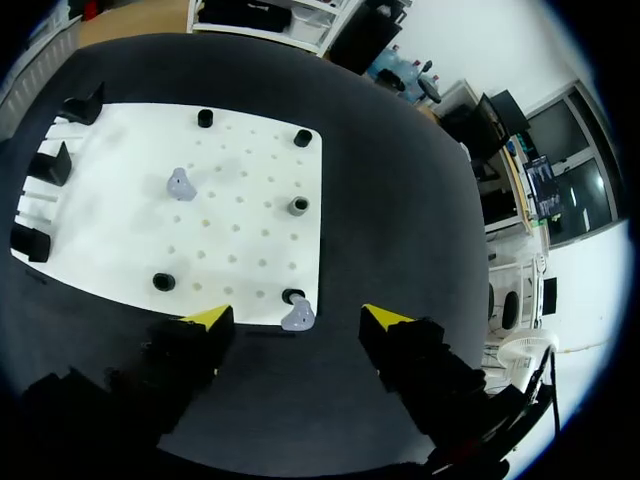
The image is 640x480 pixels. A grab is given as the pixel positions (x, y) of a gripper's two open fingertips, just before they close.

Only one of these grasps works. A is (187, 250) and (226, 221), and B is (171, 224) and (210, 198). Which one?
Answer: B

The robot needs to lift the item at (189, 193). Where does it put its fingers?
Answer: [[162, 219], [207, 186]]

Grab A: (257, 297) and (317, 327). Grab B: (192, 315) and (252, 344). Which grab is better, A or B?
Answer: A

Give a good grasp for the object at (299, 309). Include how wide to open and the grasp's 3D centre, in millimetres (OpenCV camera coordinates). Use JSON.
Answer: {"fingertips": [[266, 292], [315, 322]], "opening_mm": 38, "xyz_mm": [-9, 47, 127]}

